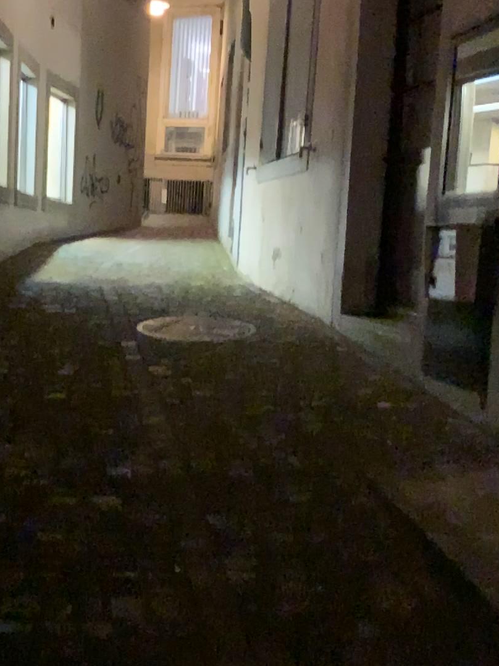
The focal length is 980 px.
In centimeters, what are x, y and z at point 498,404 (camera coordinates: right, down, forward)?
(96, 28, 385)

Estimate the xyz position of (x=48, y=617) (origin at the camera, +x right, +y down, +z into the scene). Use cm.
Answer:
(-47, 66, 225)

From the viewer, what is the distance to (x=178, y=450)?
350 cm

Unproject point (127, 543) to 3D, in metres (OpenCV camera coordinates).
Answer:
(-0.34, 0.58, 2.68)

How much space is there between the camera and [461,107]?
13.9 ft

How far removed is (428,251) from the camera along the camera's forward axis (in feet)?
14.7

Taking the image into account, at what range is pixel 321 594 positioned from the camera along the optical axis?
248 cm

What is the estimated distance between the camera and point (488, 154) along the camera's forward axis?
3.97 meters

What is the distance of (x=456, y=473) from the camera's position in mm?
3314

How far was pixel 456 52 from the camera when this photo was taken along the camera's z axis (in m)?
4.34

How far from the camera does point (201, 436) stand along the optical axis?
3690mm

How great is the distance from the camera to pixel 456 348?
13.9ft
